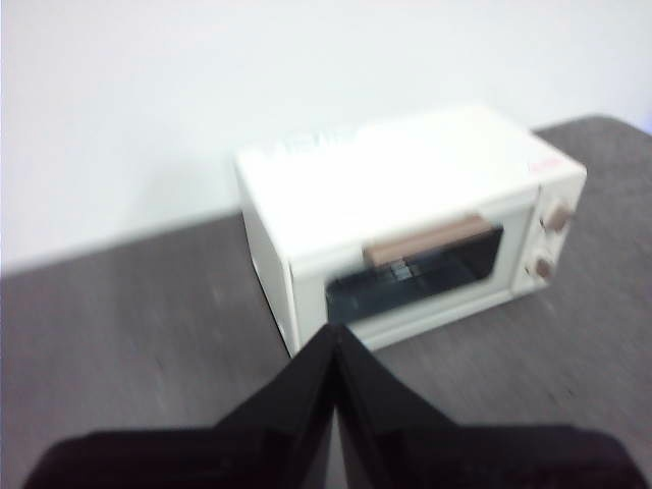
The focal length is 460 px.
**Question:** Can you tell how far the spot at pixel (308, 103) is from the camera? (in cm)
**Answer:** 75.9 cm

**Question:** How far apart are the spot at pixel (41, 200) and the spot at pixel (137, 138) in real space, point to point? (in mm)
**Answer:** 166 mm

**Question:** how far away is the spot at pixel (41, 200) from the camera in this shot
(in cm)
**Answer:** 68.1 cm

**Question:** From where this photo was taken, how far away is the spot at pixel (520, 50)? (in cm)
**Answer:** 86.6 cm

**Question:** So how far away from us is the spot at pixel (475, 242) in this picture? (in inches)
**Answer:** 21.3 in

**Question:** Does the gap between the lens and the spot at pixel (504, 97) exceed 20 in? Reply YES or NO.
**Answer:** YES

